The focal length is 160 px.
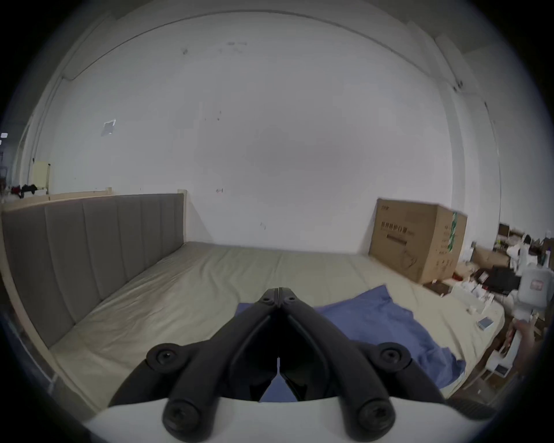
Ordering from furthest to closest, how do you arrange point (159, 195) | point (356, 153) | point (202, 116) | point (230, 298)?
point (356, 153), point (202, 116), point (159, 195), point (230, 298)

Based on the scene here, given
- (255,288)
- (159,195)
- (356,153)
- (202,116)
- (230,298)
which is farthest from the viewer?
(356,153)

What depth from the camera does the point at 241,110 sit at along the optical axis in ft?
3.358

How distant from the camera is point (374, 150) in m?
1.156

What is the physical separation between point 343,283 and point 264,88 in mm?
1444

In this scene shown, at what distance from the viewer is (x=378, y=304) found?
525 millimetres

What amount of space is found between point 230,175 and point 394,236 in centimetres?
126.3

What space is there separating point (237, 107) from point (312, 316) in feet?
4.419

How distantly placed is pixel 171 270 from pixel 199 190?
2.107 ft

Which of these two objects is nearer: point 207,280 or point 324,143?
point 207,280

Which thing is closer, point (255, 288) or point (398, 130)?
point (255, 288)

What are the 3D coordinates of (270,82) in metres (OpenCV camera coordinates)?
(-0.054, -1.118, 0.998)

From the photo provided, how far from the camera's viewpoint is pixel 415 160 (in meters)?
1.197

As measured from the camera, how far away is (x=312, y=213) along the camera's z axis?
119.7cm

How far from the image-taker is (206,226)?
3.739ft

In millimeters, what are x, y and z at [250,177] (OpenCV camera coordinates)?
(-187, -314, 1114)

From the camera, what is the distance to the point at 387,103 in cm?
108.1

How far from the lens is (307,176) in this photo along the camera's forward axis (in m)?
1.148

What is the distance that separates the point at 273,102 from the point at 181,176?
2.909ft

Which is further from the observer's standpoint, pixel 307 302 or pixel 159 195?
pixel 159 195

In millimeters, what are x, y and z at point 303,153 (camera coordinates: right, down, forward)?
(194, -498, 1119)

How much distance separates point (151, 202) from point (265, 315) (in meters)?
0.859

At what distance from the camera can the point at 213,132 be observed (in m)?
1.033
